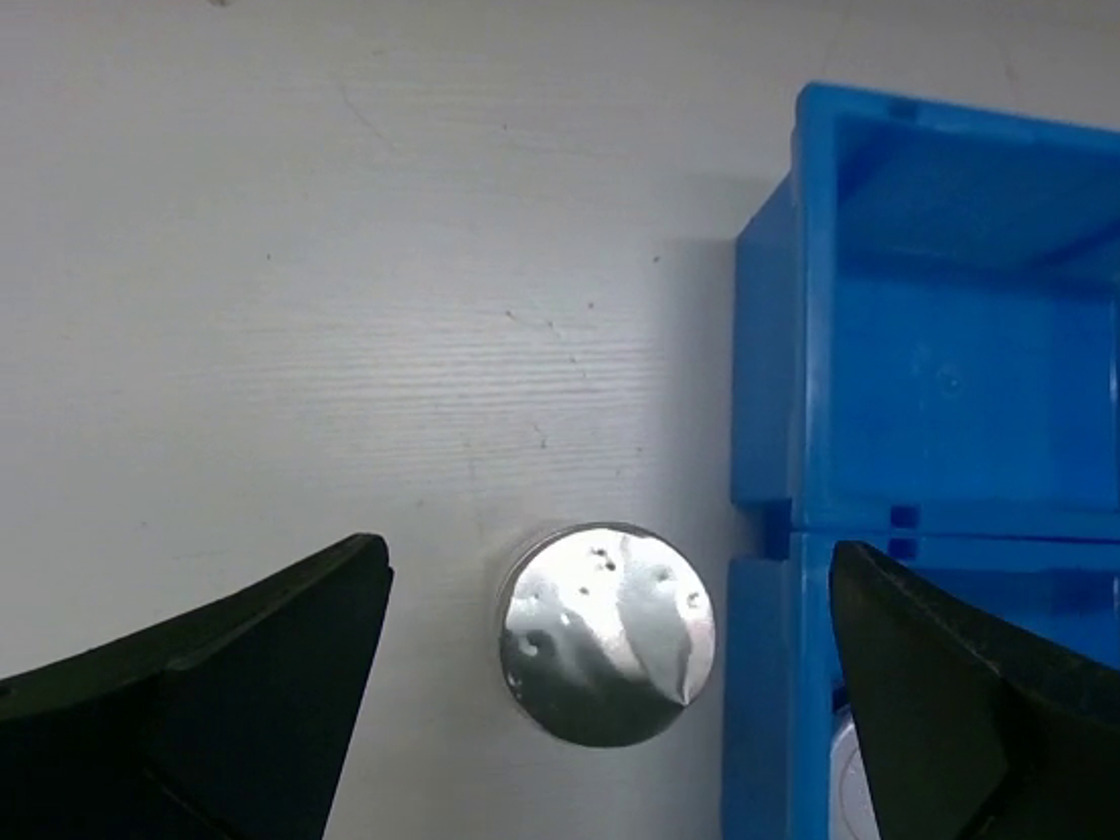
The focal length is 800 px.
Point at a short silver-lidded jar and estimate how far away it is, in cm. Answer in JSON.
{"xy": [604, 610], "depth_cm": 20.2}
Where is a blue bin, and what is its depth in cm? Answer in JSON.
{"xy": [987, 298], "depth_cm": 39.9}
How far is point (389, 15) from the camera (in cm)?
35.3
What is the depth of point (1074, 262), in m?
0.391
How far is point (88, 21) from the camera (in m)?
0.328
